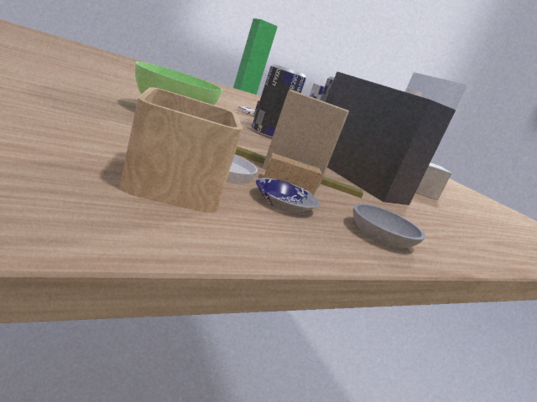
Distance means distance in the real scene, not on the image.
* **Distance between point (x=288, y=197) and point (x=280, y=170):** 0.042 m
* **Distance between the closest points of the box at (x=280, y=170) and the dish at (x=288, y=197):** 0.017 m
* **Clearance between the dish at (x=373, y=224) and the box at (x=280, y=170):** 0.052 m
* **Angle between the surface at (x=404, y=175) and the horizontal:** 90 deg
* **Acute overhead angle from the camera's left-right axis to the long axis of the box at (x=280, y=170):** 1 deg
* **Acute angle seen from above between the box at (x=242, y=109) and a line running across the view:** 74 deg
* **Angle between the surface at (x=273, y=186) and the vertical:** 47 deg
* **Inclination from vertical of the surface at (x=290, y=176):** 0 deg
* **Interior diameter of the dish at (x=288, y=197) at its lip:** 0.061 m
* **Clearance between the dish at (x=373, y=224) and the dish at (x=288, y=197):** 0.034 m
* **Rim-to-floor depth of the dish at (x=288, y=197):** 0.009 m
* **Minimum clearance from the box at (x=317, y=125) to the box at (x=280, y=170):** 0.011 m
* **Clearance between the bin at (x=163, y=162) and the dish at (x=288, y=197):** 0.036 m
